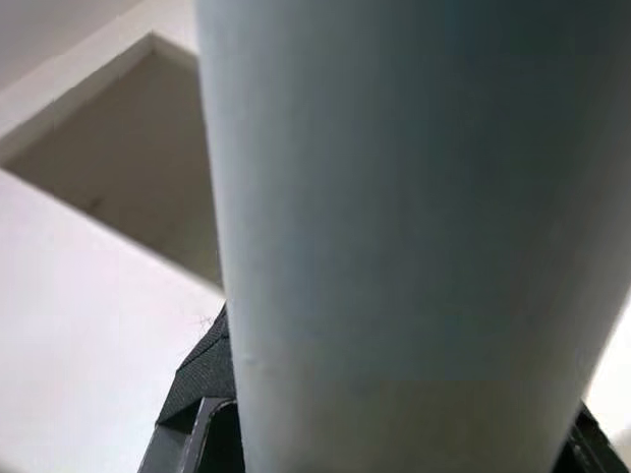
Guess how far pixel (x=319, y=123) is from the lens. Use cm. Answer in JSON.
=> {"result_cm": 4.4}
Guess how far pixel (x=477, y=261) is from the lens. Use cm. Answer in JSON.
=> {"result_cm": 4.2}
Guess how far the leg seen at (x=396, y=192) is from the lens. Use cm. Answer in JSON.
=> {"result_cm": 3.9}
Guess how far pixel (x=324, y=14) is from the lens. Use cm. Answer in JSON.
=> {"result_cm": 4.6}
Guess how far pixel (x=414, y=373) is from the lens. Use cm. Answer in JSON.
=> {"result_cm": 5.0}
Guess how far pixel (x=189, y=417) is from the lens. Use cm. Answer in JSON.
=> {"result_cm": 6.5}
